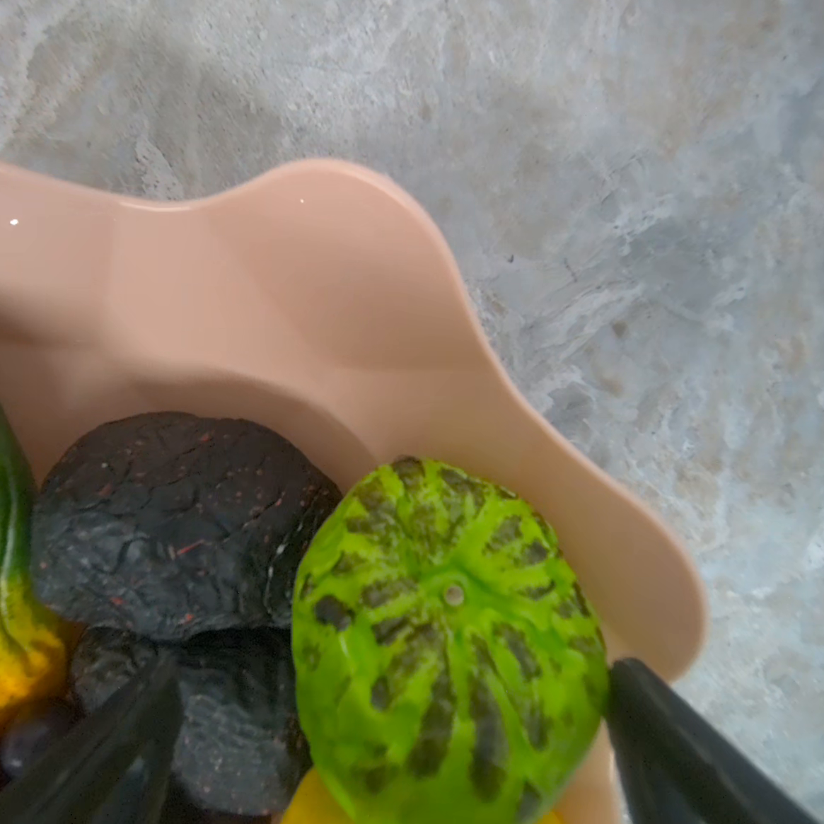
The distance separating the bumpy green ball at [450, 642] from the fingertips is 0.023 meters.
